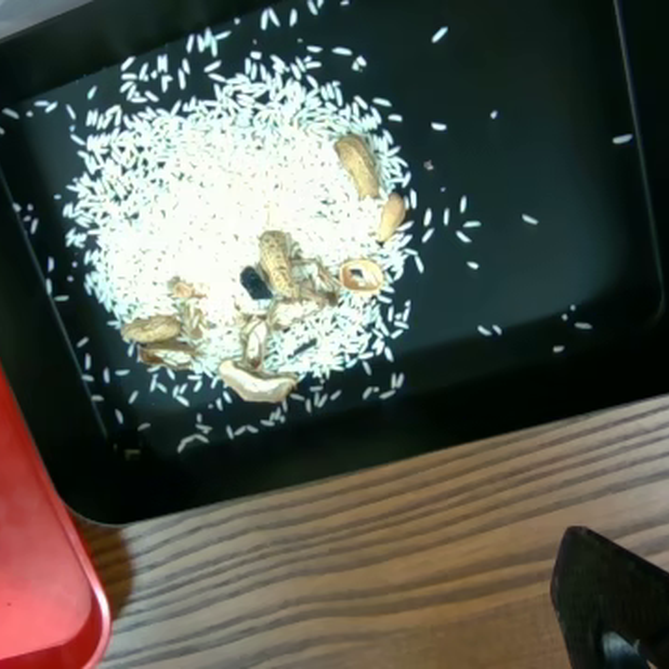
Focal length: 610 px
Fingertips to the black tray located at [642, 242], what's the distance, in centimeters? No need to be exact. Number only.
22
